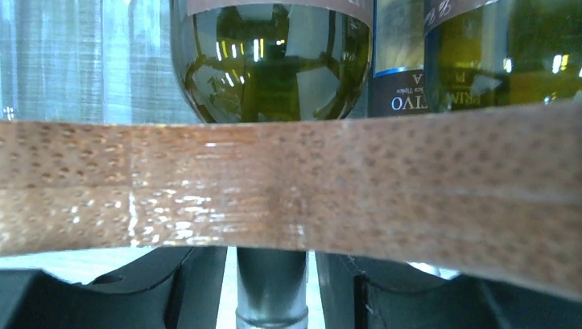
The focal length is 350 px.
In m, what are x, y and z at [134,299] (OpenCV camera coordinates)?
(-0.024, 0.021, 0.052)

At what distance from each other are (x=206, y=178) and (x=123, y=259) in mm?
258

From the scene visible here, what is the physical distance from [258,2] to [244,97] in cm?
2.5

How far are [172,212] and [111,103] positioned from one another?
0.26m

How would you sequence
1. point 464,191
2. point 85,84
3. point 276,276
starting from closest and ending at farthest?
point 464,191
point 276,276
point 85,84

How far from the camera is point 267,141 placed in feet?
0.21

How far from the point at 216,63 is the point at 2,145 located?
55 mm

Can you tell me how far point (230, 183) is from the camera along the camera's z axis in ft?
0.21

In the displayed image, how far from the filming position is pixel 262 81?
97 millimetres

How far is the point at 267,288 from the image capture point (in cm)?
11.6

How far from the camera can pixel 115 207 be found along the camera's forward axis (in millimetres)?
63

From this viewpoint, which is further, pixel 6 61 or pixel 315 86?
pixel 6 61

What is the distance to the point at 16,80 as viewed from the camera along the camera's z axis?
0.28 metres

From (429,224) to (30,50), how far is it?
353mm

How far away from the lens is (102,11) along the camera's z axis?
11.31 inches

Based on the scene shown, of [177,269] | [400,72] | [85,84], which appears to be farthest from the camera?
[85,84]

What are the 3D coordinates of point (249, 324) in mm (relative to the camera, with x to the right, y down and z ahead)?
(-15, 56, 120)

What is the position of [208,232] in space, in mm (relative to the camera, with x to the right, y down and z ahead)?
(-16, 13, 66)

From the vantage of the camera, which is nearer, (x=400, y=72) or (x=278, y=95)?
(x=278, y=95)

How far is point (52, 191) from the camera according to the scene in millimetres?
59

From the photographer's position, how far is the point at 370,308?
0.06m
